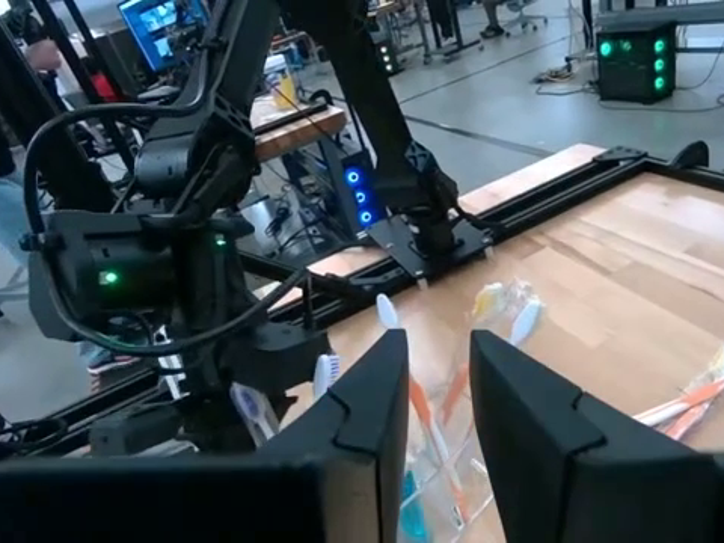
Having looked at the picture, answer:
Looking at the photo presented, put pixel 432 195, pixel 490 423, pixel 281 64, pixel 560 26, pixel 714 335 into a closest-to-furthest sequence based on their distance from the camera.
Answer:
pixel 490 423, pixel 714 335, pixel 432 195, pixel 281 64, pixel 560 26

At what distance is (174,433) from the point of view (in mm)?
308

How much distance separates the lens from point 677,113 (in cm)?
289.9

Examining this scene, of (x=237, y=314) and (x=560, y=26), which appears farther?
(x=560, y=26)

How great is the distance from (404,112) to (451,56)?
1.912m

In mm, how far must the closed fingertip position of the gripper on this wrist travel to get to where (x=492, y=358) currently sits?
19

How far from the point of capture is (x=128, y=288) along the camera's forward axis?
0.993 ft

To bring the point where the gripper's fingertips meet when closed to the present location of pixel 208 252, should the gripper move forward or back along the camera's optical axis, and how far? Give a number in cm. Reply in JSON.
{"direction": "forward", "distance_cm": 23.2}

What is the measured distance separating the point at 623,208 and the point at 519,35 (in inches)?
239.34

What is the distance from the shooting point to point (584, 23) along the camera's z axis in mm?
4147

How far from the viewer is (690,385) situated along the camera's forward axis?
40.4 cm

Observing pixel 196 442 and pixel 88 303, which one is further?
pixel 196 442

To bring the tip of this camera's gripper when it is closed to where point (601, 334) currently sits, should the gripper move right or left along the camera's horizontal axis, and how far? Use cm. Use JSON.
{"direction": "right", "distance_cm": 22.8}

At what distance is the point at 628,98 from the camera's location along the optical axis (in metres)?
3.310

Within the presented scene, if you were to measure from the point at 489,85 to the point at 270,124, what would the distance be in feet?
11.214

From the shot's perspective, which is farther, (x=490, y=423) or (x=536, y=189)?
(x=536, y=189)

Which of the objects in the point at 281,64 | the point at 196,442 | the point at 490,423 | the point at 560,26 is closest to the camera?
the point at 490,423

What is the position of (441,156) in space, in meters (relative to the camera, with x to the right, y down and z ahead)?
(0.572, -0.827, 3.473)

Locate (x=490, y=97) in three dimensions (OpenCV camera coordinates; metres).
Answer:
(1.162, -1.564, 4.306)

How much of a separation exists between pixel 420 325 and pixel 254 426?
0.996 feet

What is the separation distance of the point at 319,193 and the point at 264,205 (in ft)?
2.406

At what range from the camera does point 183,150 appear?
1.096ft

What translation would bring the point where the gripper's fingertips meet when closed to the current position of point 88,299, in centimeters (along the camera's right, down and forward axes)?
(-17.1, -0.2, 17.6)

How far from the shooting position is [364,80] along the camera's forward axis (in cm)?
53.9

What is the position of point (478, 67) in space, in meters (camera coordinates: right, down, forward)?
(1.311, -2.283, 5.359)

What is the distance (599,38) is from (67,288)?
393.4 centimetres

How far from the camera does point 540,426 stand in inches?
2.65
